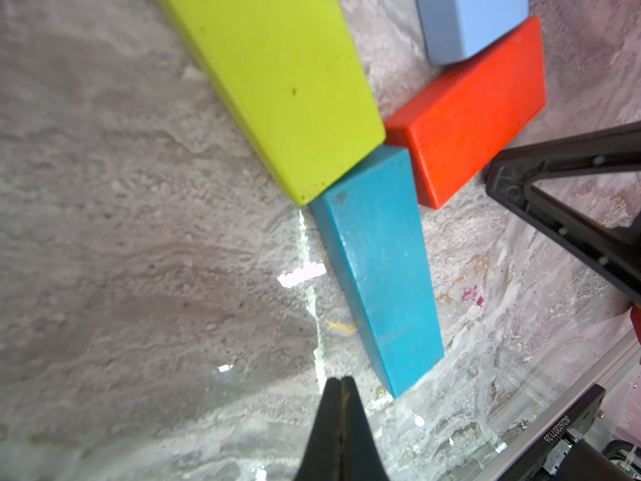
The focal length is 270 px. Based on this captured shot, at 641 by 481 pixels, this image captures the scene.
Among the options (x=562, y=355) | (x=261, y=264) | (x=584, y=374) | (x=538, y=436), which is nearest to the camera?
(x=261, y=264)

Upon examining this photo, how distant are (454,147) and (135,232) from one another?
9.1cm

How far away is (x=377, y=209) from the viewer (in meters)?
0.077

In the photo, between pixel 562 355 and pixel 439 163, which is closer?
pixel 439 163

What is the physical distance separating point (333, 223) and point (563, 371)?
313 millimetres

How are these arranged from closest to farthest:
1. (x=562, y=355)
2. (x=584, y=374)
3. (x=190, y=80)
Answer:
(x=190, y=80)
(x=562, y=355)
(x=584, y=374)

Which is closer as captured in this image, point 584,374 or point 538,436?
point 538,436

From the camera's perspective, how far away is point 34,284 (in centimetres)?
6.4

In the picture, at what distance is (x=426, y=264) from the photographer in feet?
0.304

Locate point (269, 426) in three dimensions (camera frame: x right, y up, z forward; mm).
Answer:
(-19, -66, 105)

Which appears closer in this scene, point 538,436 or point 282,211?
point 282,211

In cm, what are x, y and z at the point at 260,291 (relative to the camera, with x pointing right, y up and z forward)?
(-1.8, -1.5, 8.6)

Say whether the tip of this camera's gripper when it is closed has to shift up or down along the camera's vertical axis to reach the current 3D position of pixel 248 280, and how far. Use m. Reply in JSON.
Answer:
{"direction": "up", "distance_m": 0.038}

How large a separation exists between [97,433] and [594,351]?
0.410 m

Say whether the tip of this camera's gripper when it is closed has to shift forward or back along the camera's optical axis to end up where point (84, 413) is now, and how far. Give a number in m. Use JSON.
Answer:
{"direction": "back", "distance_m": 0.019}

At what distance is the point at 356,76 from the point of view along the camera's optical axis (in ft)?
0.204

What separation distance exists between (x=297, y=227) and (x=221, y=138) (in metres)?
0.031

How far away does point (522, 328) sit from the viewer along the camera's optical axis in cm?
17.6

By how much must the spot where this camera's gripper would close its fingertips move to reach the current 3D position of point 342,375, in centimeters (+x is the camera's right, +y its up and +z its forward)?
(0.2, -0.4, 1.8)

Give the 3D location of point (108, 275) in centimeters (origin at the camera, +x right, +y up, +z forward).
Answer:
(-5.0, -0.8, 6.9)

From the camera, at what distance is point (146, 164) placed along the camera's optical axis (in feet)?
0.211

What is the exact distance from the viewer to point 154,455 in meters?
0.089

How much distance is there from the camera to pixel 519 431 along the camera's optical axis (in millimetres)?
240

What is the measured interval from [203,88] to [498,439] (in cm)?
30.6

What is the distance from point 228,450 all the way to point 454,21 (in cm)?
14.7

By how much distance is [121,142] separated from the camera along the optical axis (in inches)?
2.42

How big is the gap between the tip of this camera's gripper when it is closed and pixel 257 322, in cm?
3.7
